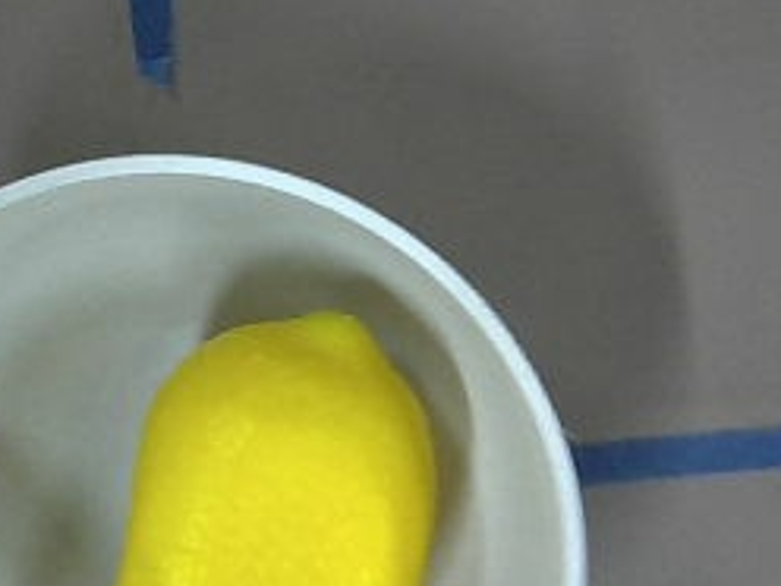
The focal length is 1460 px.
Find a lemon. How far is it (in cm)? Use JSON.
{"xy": [285, 467], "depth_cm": 29.2}
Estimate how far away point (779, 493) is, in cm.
32.8
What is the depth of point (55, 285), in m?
0.323
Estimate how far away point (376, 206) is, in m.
0.328
